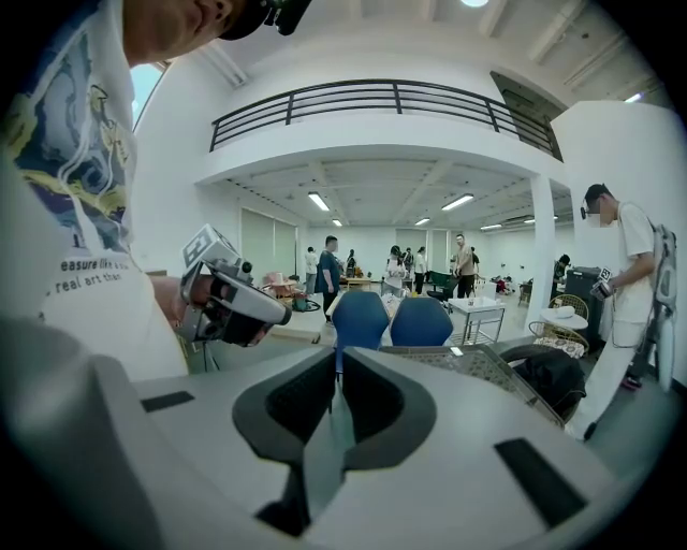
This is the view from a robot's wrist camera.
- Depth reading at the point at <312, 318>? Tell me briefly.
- 11 ft from the camera.
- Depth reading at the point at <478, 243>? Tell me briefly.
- 15 ft from the camera.
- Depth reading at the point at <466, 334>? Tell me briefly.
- 6 ft from the camera.
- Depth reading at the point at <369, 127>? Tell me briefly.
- 5 ft from the camera.
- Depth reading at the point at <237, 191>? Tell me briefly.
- 9 ft from the camera.
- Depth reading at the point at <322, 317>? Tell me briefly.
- 11 ft from the camera.
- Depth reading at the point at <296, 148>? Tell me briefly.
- Approximately 5 ft.
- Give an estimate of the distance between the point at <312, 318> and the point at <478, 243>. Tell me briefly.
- roughly 19 ft
